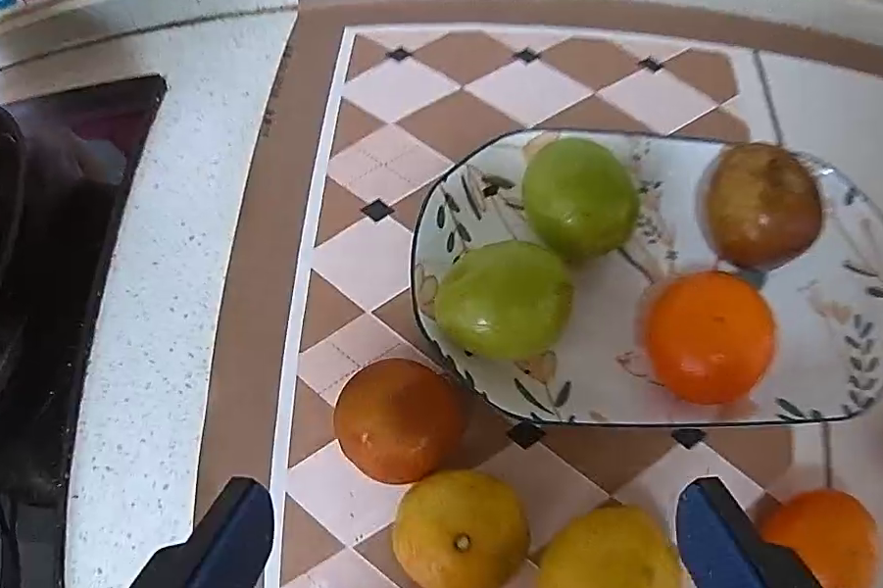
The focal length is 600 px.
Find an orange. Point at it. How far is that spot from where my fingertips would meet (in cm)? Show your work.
Where the fingertips would meet: pixel (471, 475), depth ≈ 13.1 cm
Orange: pixel (709, 335), depth ≈ 24.4 cm
Ahead = object depth − fingertip depth = 24.4 − 13.1 = 11.3 cm
Right of the fingertips ≈ 10.2 cm
Down from the fingertips ≈ -2.7 cm
Distance = √(ahead² + right² + down²) = √(11.3² + 10.2² + (-2.7)²) = 15.5 cm
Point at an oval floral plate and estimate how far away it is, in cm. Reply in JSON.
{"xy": [846, 360], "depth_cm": 28.3}
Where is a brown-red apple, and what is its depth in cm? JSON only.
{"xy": [762, 203], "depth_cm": 25.8}
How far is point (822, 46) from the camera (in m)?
0.371
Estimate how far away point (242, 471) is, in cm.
28.2
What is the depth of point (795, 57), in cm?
36.7
